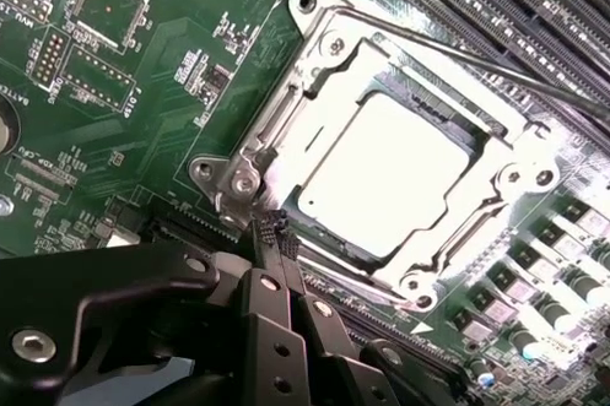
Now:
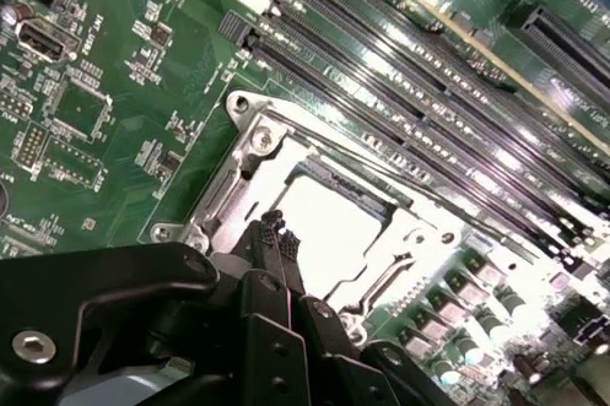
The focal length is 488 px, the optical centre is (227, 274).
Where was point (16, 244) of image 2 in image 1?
[29, 184]
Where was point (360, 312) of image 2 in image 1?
[433, 269]
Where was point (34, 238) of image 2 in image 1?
[51, 176]
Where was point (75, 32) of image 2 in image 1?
out of view
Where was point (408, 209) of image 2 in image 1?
[502, 139]
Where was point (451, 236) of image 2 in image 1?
[548, 175]
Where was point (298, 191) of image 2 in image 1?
[372, 115]
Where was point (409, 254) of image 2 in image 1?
[498, 197]
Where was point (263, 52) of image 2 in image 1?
out of view
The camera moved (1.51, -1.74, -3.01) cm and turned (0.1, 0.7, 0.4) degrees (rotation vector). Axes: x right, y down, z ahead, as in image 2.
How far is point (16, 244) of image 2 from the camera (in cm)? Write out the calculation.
Match in image 1: (29, 184)
Lens distortion: small
Corrected for the turn = (29, 184) rotated by (-0.1, -0.7, -0.4) degrees = (21, 186)
Shift in y = 186 - 244 = -58 px
Pixels from centre = 186 - 274 = -88 px
Depth = (focal length * move down - pixels from centre * move ahead) / shift = (488 * (-1.74) - (-88) * (-3.01)) / (-58) = (-849.12 - 264.88) / (-58) = -1114 / (-58) = 19.2 cm
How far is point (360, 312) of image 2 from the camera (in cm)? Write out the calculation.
Match in image 1: (433, 269)
Lens distortion: small
Corrected for the turn = (433, 269) rotated by (-0.1, -0.7, -0.4) degrees = (426, 268)
Shift in x = 426 - 360 = 66 px
Pixels from centre = 426 - 227 = 199 px
Depth = (focal length * move right - pixels from centre * move ahead) / shift = (488 * 1.51 - 199 * (-3.01)) / 66 = (736.88 - (-598.99)) / 66 = 1335.87 / 66 = 20.2 cm
